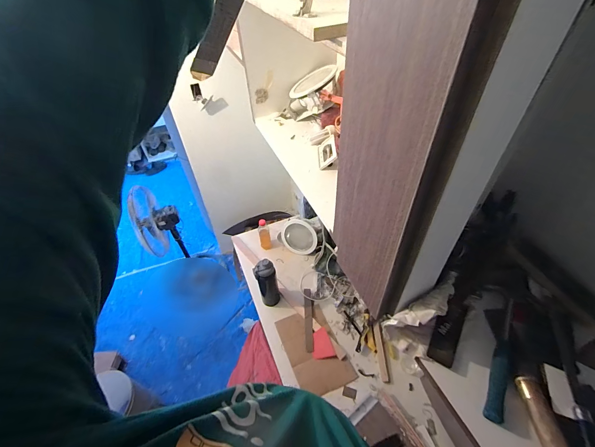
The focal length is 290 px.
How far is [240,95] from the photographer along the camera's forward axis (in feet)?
5.81

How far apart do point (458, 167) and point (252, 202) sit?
84.05 inches

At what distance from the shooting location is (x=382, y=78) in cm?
33.7

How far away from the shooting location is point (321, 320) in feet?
4.02

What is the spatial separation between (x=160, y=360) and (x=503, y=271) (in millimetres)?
2201

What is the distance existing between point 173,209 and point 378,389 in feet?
5.24

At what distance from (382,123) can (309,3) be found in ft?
1.12

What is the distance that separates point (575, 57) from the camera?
523 mm

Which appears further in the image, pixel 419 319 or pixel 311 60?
pixel 311 60

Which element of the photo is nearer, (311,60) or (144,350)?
(311,60)

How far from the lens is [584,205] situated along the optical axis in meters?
0.52

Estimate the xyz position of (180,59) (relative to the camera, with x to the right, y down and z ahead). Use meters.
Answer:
(-0.081, -0.114, 0.203)

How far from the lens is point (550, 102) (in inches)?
22.74

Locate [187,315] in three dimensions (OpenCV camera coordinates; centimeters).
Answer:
(-87.6, 73.7, 232.5)

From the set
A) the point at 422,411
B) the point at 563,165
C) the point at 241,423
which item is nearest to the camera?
the point at 241,423

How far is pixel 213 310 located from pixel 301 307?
129.7 centimetres

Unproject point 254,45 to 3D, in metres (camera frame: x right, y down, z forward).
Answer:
(-0.143, -0.598, 0.979)

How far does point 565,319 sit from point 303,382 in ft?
2.73

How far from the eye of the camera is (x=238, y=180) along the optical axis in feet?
7.35

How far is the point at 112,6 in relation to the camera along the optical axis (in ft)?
0.53

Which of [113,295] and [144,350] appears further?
[113,295]

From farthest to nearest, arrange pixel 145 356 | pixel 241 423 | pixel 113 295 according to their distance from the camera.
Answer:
1. pixel 113 295
2. pixel 145 356
3. pixel 241 423

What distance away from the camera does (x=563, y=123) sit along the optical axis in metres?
0.56
